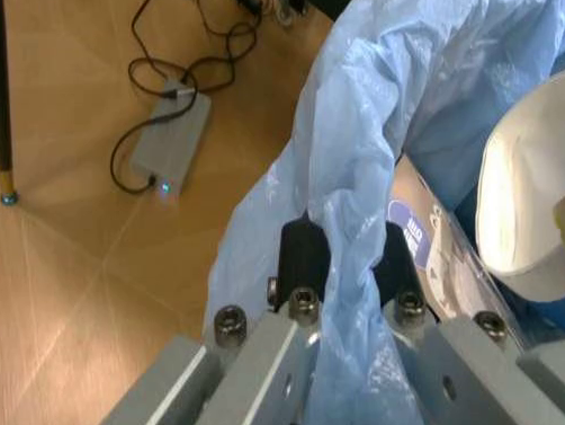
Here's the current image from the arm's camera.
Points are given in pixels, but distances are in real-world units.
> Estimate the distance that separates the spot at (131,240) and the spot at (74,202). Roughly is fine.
15cm.
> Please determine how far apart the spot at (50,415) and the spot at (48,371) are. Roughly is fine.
7cm.
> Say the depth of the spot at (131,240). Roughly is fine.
94cm.
